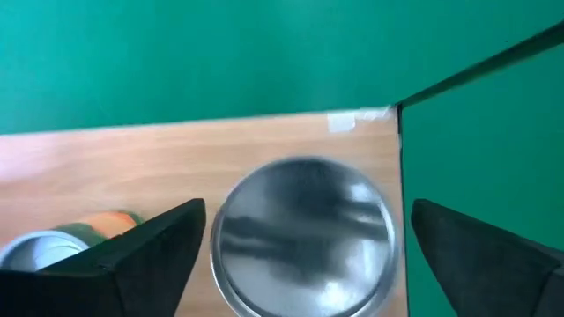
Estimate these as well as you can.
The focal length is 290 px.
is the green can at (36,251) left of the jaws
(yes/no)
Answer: yes
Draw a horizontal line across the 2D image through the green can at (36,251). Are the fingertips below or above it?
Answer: The fingertips appear above the green can at (36,251) in the 2D image.
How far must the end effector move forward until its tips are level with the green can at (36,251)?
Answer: 2.2 centimeters along the approach axis.
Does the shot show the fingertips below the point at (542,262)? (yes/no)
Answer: No.
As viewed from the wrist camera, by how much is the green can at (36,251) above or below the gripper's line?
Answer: About 3.7 centimeters down.
